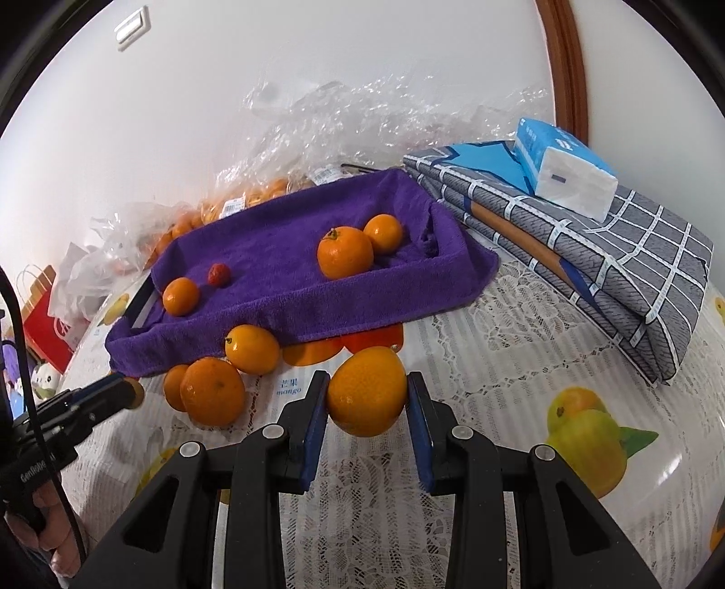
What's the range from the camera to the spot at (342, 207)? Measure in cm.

roughly 31.3 cm

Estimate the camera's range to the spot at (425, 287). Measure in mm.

roughly 166 mm

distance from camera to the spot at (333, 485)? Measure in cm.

roughly 11.4 cm

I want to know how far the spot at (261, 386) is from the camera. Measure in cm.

roughly 16.7 cm

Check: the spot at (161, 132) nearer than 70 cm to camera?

yes

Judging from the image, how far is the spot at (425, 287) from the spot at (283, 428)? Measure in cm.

roughly 11.9 cm

